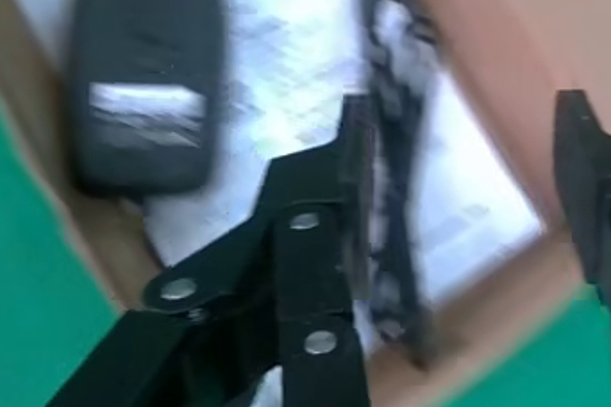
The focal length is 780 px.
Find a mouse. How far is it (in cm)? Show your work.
Pixel: (143, 47)
Endpoints: (65, 53), (226, 59)
Size in the image = √((226 − 65)² + (59 − 53)²) = 161 px
True size ≈ 5.6 cm
Depth = focal length × true size ÷ size in the image = 780 × 5.6 ÷ 161 = 27.1 cm
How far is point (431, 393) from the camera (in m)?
0.257
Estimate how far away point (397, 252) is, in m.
0.309
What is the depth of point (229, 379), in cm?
11.4
